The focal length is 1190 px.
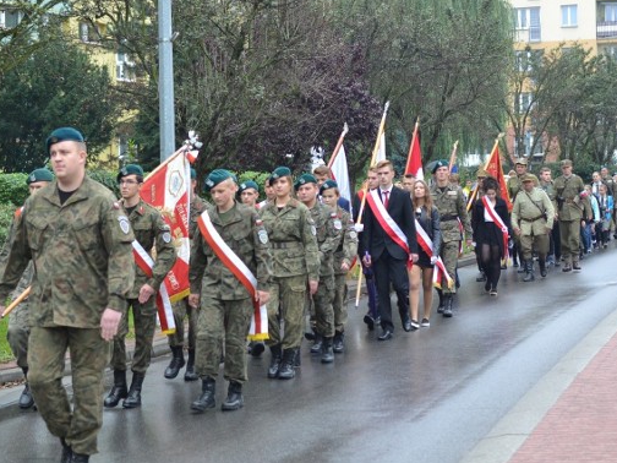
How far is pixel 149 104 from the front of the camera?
21.4m

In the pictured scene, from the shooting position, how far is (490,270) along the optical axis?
17105mm

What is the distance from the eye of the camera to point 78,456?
6.73 metres

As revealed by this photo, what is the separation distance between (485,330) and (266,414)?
16.0 ft

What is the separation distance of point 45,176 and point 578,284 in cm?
1046

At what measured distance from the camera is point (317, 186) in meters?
11.9

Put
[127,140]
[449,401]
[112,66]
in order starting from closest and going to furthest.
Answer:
1. [449,401]
2. [127,140]
3. [112,66]

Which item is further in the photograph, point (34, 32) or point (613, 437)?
point (34, 32)

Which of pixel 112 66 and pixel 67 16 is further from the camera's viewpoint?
pixel 112 66

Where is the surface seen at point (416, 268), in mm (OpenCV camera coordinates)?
(1253, 432, 13798)

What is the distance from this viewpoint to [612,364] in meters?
9.67

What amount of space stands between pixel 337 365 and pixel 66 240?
485 centimetres

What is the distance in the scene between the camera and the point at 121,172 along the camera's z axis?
9547mm

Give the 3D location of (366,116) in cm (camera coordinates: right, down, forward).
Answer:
(118, -232, 2409)

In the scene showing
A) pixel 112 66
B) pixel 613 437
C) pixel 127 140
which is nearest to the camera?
pixel 613 437

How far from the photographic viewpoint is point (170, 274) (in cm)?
1000

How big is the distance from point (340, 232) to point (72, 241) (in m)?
5.78

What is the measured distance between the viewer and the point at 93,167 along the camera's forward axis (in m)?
31.1

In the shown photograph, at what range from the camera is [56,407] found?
6710 millimetres

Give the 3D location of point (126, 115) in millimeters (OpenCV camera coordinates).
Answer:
(-5204, -3312, 33953)

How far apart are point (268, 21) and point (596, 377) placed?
1151 cm

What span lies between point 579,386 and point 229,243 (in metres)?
2.87

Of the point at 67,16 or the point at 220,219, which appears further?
the point at 67,16
